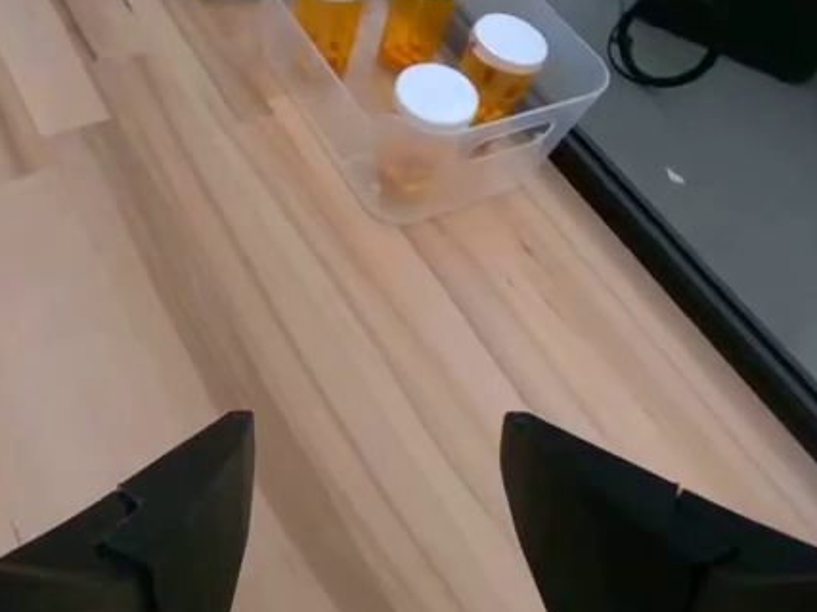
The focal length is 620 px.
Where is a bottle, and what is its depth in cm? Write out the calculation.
Location: (507, 46)
Edges: (465, 50), (527, 88)
Size in the image = √((527 − 465)² + (88 − 50)²) = 73 px
True size ≈ 4.3 cm
Distance = focal length × true size / size in the image = 620 × 4.3 / 73 = 36.5 cm
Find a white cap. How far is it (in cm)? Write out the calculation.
Location: (435, 92)
Edges: (395, 97), (477, 97)
Size in the image = 477 − 395 = 82 px
True size ≈ 4.4 cm
Distance = focal length × true size / size in the image = 620 × 4.4 / 82 = 33.3 cm
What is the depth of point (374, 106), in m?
0.413
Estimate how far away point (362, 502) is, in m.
0.287
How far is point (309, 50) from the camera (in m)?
0.352
